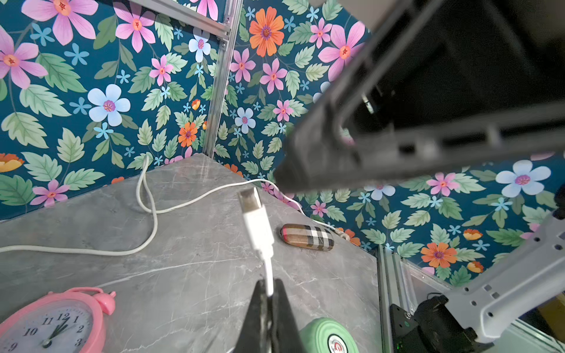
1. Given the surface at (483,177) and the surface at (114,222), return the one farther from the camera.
The surface at (483,177).
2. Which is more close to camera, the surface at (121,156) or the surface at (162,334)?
The surface at (162,334).
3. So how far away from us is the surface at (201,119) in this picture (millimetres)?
704 millimeters.
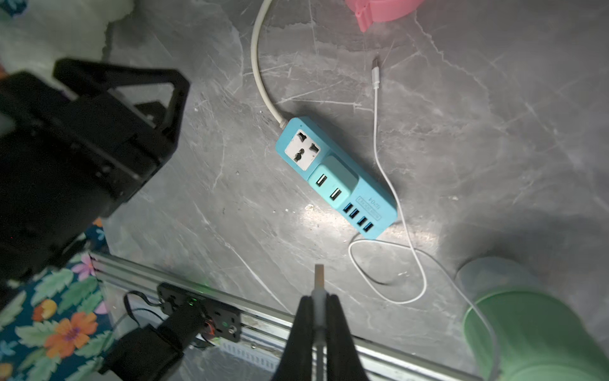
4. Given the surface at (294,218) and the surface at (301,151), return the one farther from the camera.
The surface at (294,218).
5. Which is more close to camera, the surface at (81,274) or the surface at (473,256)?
The surface at (473,256).
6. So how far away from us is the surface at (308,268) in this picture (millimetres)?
323 millimeters.
